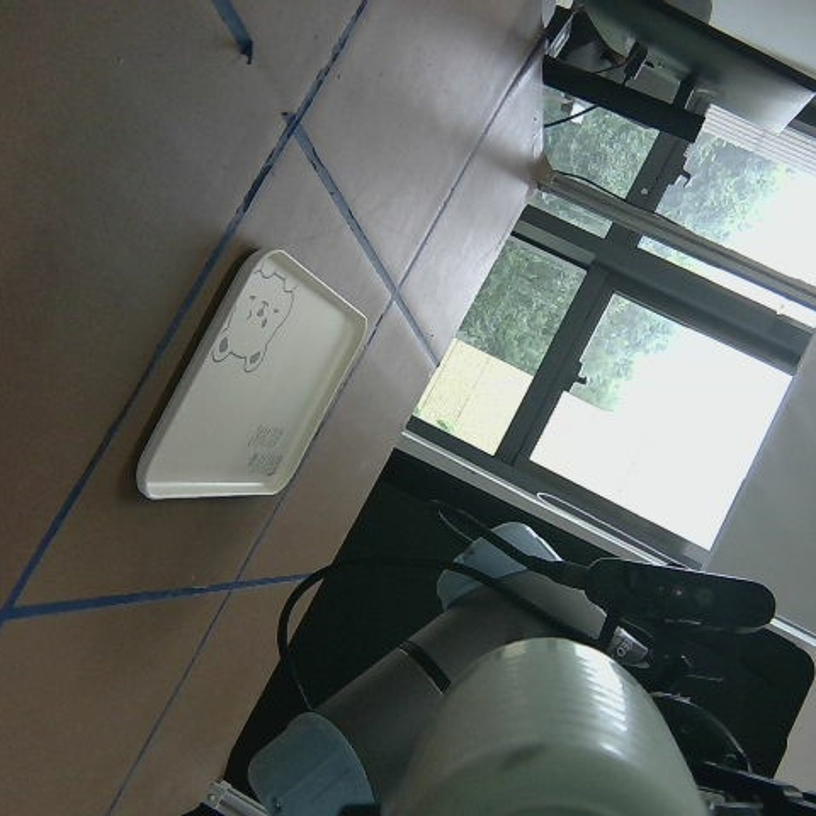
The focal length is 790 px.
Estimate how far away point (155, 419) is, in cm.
63.1
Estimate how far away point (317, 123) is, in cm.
63.7
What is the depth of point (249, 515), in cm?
92.1
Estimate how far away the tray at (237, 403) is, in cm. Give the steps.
Real size ≈ 23.5 cm
Edges: (200, 496), (315, 279)
Size in the image = √((315 - 200)² + (496 - 279)²) = 246 px
Distance = focal length · real size / size in the image = 790 · 23.5 / 246 = 75.5 cm
